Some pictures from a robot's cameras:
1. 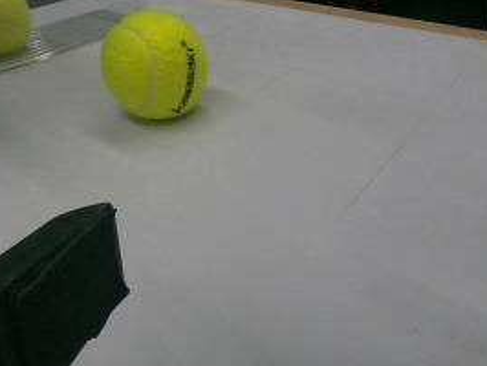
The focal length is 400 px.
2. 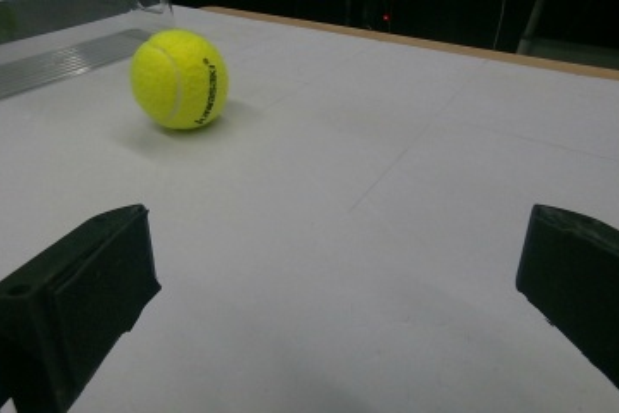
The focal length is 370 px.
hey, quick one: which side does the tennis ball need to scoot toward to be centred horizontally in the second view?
Right
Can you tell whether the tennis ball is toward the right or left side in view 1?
Left
